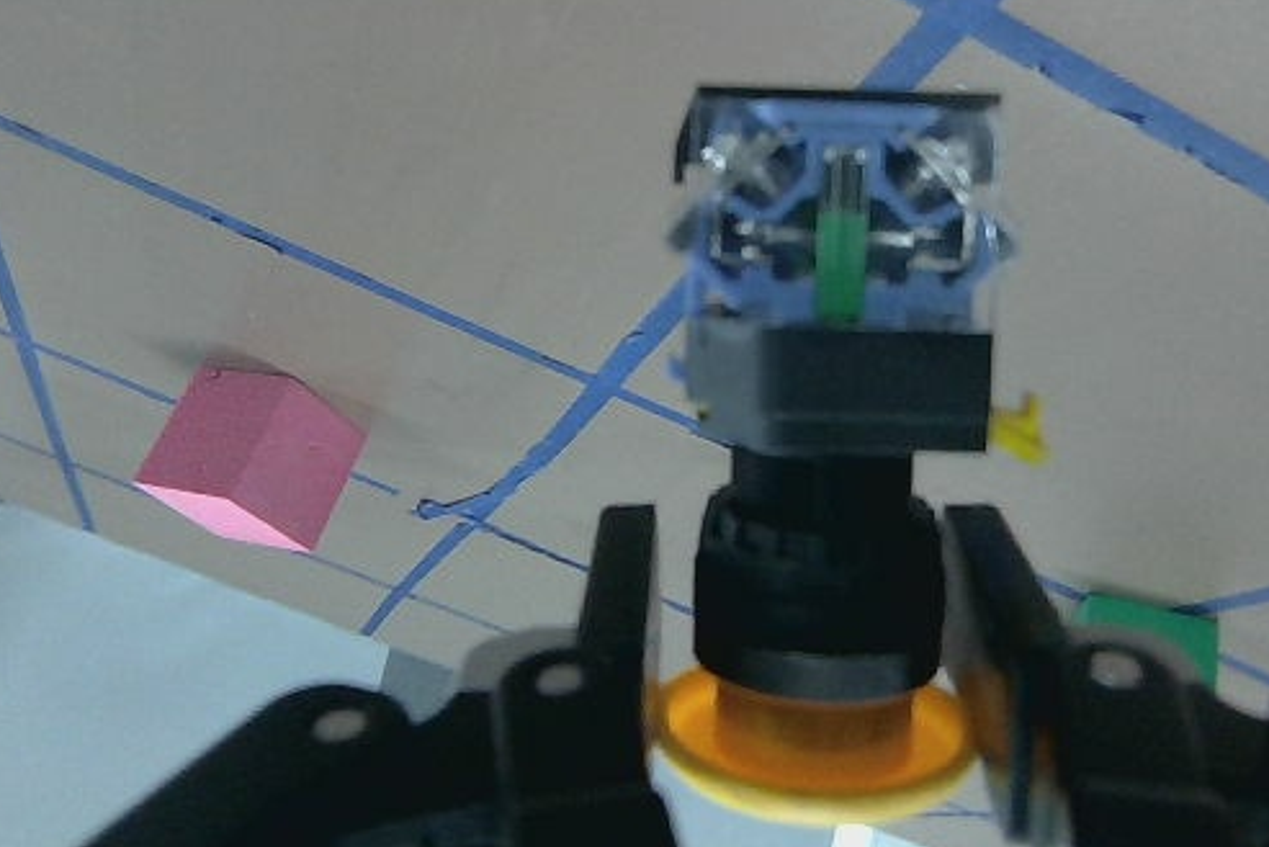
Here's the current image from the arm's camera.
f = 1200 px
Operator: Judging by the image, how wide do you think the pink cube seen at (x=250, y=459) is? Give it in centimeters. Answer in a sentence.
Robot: The physical width of the pink cube seen at (x=250, y=459) comes out to 8.0 cm.
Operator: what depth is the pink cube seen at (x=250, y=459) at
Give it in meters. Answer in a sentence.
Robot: The pink cube seen at (x=250, y=459) appears at a camera distance of 0.490 m.
